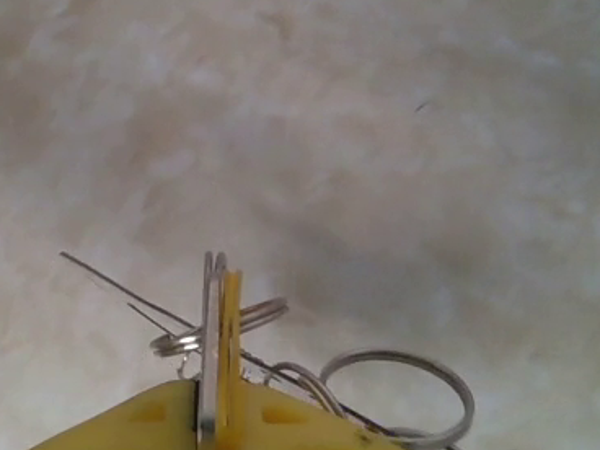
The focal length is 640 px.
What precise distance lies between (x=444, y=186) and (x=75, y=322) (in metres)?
0.203

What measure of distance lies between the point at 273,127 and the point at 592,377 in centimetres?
19.2

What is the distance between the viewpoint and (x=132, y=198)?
13.74 inches

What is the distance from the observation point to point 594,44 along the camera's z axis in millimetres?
351

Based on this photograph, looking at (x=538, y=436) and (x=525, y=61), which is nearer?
(x=538, y=436)

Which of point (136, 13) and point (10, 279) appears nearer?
point (10, 279)

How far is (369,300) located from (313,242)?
0.040m

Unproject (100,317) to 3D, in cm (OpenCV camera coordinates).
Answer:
(-10.5, 4.8, 33.0)

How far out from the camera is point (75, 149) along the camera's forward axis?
1.187 ft

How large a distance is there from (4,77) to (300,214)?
0.212 meters

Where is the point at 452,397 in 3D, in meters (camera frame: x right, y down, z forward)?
(0.067, 0.076, 0.305)

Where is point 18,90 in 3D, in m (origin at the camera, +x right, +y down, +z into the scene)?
(-0.176, -0.084, 0.378)

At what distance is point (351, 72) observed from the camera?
0.360m

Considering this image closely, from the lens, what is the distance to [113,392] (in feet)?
1.043

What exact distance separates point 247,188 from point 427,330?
0.115 meters

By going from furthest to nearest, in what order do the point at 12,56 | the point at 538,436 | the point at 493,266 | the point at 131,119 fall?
the point at 12,56
the point at 131,119
the point at 493,266
the point at 538,436

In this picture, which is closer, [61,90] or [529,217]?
[529,217]

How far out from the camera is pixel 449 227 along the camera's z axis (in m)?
0.328

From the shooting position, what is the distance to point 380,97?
353mm

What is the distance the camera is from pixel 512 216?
0.327 m

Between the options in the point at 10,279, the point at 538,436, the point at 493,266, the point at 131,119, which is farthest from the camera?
the point at 131,119

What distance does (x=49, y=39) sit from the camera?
388mm

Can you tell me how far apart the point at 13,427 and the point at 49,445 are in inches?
11.08
